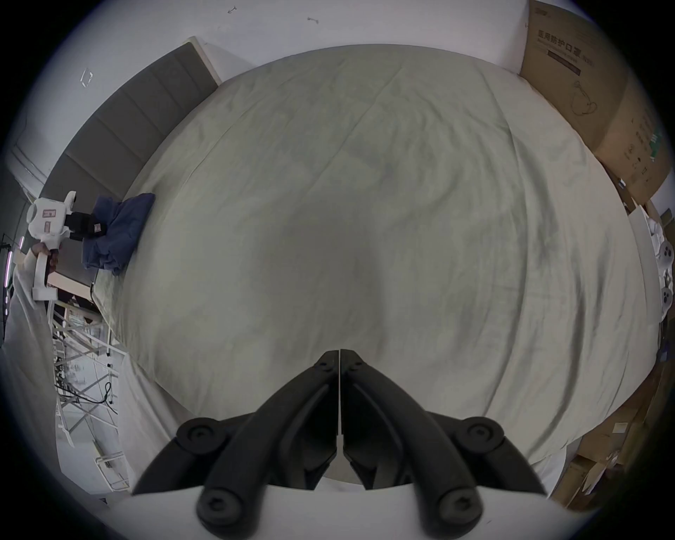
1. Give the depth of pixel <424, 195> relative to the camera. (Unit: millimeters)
169
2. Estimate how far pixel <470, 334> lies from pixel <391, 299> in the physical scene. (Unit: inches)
2.7
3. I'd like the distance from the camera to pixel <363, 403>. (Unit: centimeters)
6.5
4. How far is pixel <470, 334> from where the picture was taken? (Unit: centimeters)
12.6
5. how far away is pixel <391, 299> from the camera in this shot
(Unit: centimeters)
14.6
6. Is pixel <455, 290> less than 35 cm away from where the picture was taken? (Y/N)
Y
